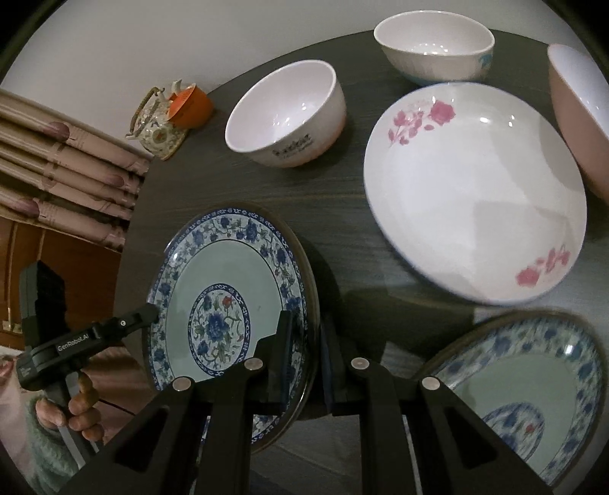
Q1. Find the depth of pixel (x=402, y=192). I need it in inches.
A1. approx. 5.8 inches

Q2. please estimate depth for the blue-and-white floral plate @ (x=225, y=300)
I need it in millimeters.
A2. approx. 156 millimeters

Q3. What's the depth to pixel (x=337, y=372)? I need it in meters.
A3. approx. 0.072 meters

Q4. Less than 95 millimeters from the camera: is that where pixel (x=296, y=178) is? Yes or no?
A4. no

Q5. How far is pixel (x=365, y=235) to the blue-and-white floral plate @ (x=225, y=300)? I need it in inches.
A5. approx. 4.4 inches

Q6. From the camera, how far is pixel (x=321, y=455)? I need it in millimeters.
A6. approx. 139 millimeters

